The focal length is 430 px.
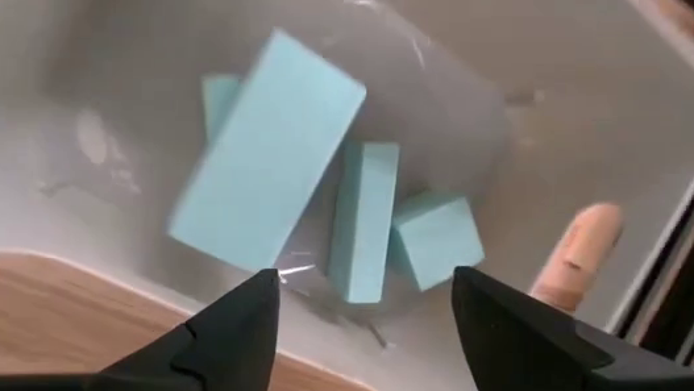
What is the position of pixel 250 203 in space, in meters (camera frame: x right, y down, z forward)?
(-0.026, 0.002, 0.116)

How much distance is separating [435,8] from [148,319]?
174 mm

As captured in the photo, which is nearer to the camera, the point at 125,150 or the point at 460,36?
the point at 125,150

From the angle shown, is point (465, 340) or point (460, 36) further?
point (460, 36)

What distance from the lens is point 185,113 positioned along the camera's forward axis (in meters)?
0.163

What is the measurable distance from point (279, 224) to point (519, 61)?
131 millimetres

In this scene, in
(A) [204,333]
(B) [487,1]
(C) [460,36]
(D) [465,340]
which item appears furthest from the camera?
(C) [460,36]

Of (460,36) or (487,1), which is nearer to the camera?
(487,1)

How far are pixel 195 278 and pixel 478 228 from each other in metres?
0.129

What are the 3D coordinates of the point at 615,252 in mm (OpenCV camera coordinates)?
(94, 20, 151)

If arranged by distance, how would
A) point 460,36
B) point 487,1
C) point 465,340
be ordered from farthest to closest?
point 460,36, point 487,1, point 465,340

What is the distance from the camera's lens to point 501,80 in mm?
198

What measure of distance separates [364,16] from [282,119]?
86mm

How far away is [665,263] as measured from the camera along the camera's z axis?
0.234m

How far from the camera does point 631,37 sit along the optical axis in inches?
5.52

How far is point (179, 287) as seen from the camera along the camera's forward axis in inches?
6.86

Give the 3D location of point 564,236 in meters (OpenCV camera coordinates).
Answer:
(0.084, 0.016, 0.167)

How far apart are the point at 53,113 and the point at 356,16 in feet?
0.397

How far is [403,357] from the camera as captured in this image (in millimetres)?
211

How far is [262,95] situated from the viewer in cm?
11.2

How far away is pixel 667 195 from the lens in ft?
0.456

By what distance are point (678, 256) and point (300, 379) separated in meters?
0.213

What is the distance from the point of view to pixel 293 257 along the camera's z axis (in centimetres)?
18.5
